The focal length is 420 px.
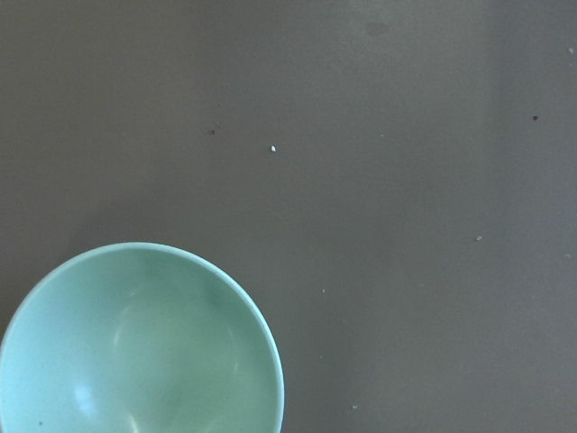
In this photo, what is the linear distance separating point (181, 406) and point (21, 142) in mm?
185

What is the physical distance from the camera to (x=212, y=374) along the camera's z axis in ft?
0.785

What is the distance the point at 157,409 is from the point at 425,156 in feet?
0.696

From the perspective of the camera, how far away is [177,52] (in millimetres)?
248

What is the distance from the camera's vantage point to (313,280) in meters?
0.241

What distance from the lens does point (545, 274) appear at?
23.2cm

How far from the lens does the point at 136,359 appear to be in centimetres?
24.1

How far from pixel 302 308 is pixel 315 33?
15.9 cm

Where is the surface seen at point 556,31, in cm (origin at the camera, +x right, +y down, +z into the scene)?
(15.1, -10.4, 23.4)

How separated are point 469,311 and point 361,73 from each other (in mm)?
149

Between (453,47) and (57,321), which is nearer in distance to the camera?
(57,321)

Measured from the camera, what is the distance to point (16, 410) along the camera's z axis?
0.196m

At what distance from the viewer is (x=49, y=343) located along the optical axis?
211 millimetres

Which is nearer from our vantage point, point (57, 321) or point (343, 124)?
point (57, 321)

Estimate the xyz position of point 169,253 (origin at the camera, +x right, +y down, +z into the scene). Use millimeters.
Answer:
(-58, 19, 201)

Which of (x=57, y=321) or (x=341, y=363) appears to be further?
(x=341, y=363)

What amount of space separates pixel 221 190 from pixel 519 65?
184 mm

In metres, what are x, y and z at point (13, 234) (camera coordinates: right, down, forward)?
(-0.168, 0.012, 0.252)

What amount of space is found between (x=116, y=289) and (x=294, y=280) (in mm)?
98

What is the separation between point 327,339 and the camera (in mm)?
240

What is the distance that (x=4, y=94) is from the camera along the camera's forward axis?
10.00 inches
